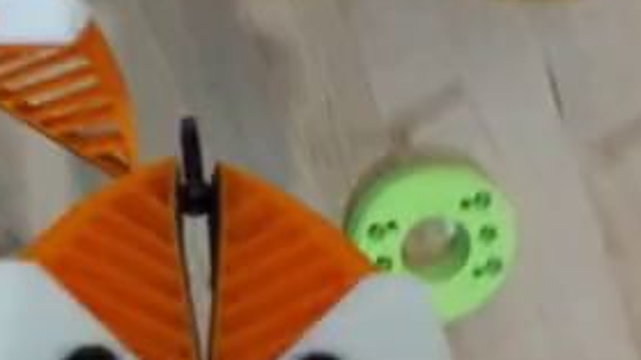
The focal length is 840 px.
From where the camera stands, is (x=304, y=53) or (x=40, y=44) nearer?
(x=40, y=44)

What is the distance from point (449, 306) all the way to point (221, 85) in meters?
0.17

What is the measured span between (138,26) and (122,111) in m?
0.17

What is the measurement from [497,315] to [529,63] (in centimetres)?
14.6

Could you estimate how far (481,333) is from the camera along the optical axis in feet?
1.67

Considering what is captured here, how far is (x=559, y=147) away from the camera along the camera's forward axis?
0.48m

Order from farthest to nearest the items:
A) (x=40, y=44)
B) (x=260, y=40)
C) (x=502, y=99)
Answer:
(x=502, y=99) > (x=260, y=40) > (x=40, y=44)

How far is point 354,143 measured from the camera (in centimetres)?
45.6

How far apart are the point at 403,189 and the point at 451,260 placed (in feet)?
0.18

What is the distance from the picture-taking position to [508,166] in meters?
0.48

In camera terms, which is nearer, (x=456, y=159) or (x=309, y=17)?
(x=309, y=17)

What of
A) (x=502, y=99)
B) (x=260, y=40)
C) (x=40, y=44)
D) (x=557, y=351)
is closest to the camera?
(x=40, y=44)

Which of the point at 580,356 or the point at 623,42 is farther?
the point at 580,356

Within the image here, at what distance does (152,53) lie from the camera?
16.39 inches

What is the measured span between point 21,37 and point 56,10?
0.043ft

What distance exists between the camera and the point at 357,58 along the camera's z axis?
44.2 cm

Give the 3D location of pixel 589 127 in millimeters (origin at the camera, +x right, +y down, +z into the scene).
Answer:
(143, -29, 484)

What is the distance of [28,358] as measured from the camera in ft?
0.45

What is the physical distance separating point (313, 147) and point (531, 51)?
0.12 meters

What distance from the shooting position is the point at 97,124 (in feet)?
0.83

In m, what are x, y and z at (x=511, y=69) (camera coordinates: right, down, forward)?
(0.098, -0.059, 0.463)

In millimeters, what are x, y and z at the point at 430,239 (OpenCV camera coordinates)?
(59, 33, 480)

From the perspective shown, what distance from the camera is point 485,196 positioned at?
46.5cm
